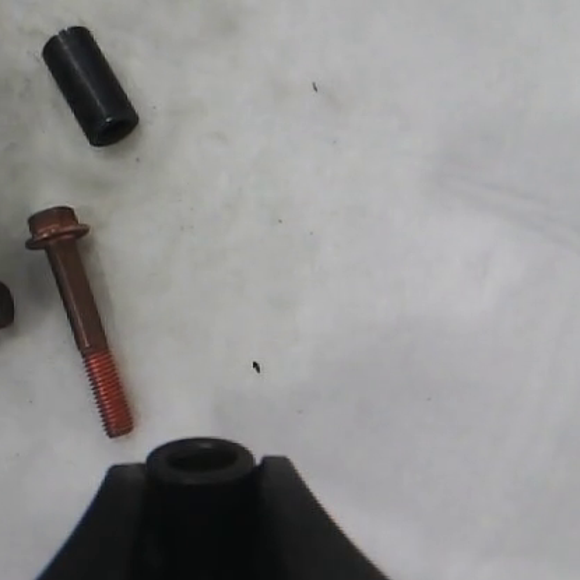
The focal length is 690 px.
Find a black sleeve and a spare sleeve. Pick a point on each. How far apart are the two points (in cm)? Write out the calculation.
Black sleeve: pixel (196, 561), depth ≈ 10.1 cm
Spare sleeve: pixel (92, 87), depth ≈ 20.5 cm
Gap in the image plane ≈ 10.7 cm
Depth gap = 20.5 − 10.1 = 10.4 cm
Distance = √(gap in the image plane² + depth gap²) = √(10.7² + 10.4²) = 14.9 cm
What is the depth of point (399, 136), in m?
0.209
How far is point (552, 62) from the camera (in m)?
0.206
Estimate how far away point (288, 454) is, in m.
0.208
